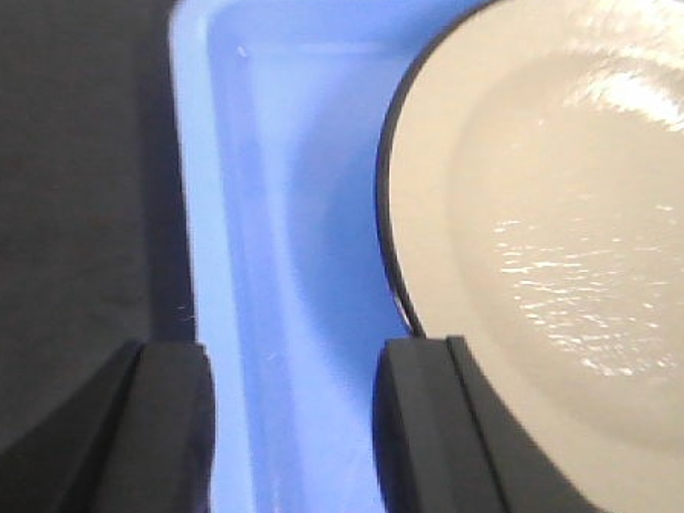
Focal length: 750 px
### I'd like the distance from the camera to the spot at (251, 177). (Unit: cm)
32.7 centimeters from the camera.

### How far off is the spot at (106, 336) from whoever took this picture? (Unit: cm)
The camera is 29.3 centimeters from the spot at (106, 336).

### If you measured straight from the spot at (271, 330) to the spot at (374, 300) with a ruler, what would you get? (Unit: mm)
Best guess: 47 millimeters.

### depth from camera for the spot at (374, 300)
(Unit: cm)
32.2 centimeters or so.

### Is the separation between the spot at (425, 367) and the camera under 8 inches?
yes

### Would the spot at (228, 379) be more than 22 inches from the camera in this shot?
no

